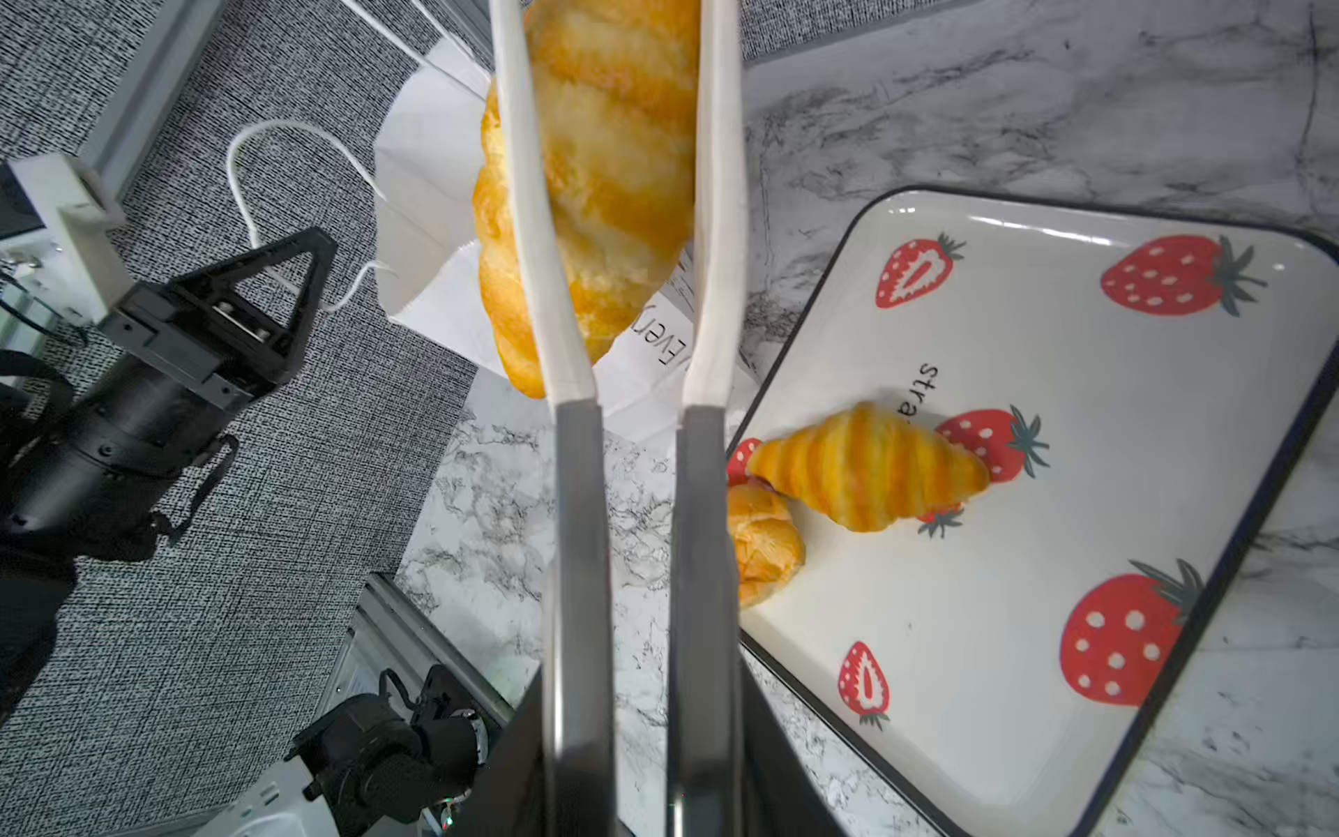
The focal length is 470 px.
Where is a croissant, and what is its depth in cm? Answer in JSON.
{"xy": [872, 469], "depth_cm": 29.7}
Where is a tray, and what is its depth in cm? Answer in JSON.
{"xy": [1048, 326], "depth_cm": 30.7}
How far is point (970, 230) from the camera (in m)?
0.35
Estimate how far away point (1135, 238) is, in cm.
29.2
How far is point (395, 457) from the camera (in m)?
0.69
